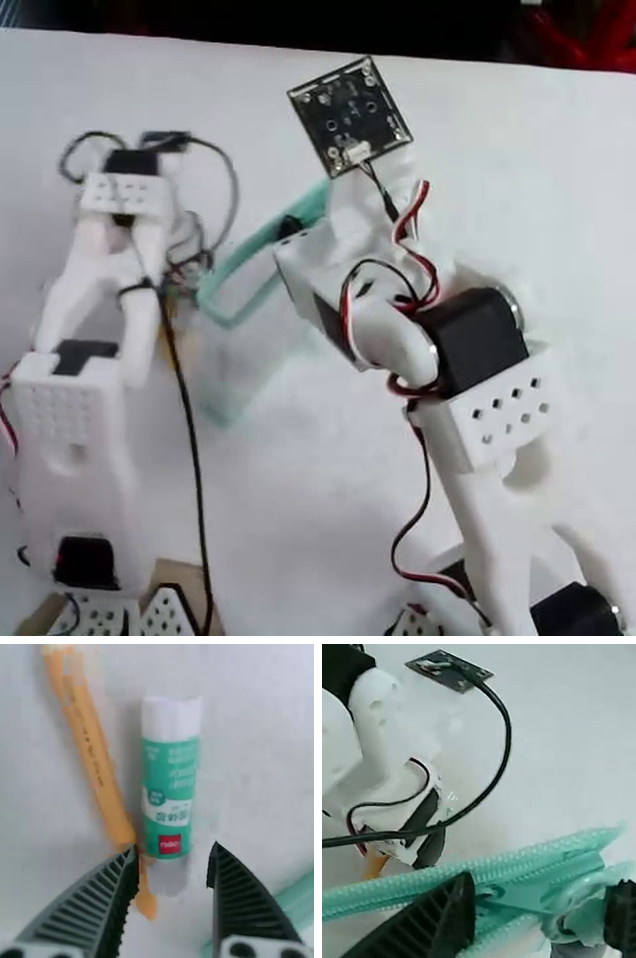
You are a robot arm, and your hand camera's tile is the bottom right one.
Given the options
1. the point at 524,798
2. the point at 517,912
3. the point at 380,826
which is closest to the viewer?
the point at 517,912

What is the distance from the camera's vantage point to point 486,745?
38.0cm

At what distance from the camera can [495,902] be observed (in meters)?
0.15

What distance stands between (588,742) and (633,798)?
60mm

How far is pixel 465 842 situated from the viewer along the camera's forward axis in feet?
1.15

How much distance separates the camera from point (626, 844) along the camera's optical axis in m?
0.35

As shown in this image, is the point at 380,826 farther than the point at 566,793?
No

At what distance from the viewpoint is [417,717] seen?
384 millimetres

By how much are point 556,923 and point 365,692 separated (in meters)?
0.13

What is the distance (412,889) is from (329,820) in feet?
0.71

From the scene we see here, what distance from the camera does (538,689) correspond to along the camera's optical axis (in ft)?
1.30

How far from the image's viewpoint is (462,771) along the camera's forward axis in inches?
14.68

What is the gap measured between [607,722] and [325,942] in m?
0.28

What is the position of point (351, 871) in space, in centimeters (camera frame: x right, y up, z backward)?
(-9.2, -5.1, -33.5)

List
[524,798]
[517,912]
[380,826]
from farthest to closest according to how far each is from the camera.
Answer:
[524,798], [380,826], [517,912]

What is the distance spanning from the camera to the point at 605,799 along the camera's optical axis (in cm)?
36.4

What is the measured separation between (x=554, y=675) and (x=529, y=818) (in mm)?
133

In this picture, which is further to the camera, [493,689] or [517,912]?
[493,689]

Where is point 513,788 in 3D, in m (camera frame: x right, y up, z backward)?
(0.028, 0.010, -0.370)

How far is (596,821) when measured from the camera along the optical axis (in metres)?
0.35

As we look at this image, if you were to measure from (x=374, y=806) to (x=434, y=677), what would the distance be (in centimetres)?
18.4

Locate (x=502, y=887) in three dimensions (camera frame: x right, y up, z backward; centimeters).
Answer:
(0.8, -2.9, -15.5)
